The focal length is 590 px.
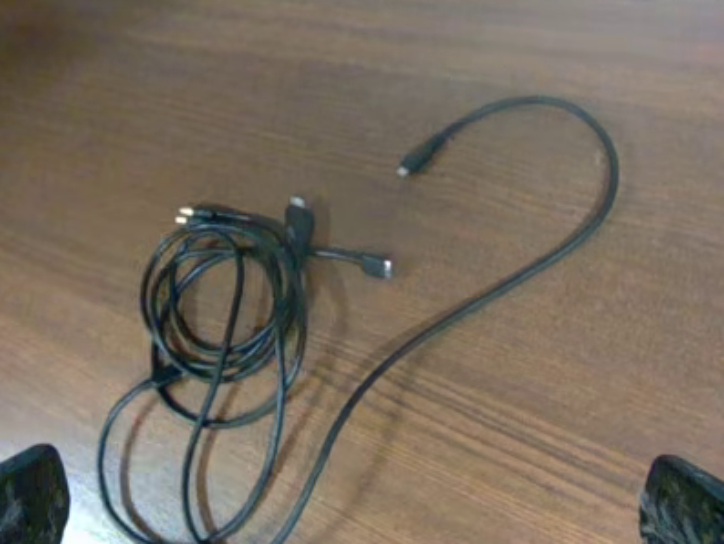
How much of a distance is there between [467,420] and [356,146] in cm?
24.2

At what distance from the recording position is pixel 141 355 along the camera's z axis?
0.484 metres

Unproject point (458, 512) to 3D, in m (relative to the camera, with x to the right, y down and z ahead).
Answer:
(0.059, 0.147, 0.361)

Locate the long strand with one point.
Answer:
(613, 176)

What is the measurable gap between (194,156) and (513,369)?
1.153 feet

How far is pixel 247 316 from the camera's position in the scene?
46.6 cm

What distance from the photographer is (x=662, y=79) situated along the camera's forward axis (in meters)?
0.430

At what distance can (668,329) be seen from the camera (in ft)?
1.192

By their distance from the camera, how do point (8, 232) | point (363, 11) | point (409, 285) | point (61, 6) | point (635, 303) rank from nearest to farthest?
point (635, 303)
point (409, 285)
point (363, 11)
point (8, 232)
point (61, 6)

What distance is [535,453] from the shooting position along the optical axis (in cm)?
36.0

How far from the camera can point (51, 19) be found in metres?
0.727

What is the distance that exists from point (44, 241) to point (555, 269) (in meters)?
0.473

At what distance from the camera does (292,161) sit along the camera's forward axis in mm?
512

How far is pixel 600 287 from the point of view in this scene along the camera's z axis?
0.387 metres

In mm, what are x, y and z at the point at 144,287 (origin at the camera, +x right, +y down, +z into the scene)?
(-184, 13, 502)

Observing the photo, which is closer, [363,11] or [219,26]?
[363,11]

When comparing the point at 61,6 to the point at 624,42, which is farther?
the point at 61,6

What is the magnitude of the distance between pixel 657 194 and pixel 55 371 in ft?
1.625
